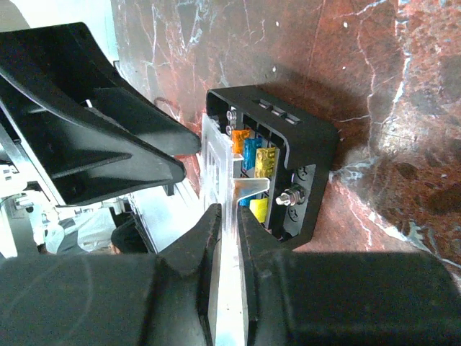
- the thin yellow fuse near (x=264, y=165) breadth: 1.0 centimeters
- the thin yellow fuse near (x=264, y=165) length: 1.6 centimeters
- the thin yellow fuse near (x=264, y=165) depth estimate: 15.3 centimeters
